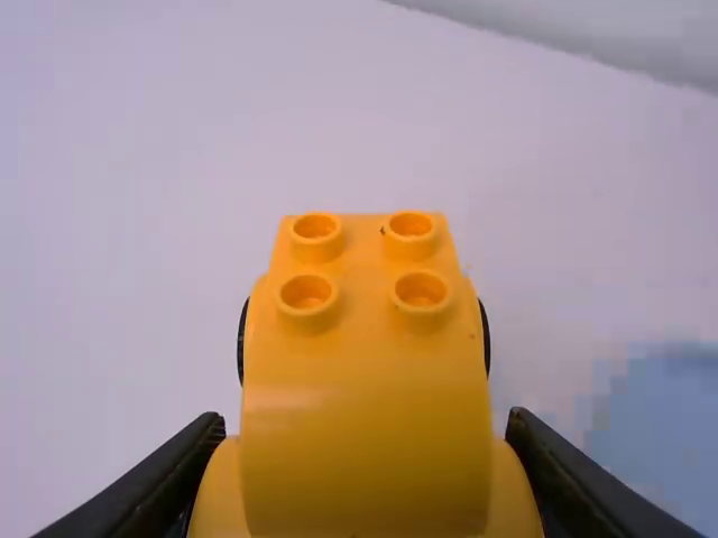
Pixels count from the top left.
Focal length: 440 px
gripper tip distance to the yellow car at pixel x=365, y=392 (cm) = 4
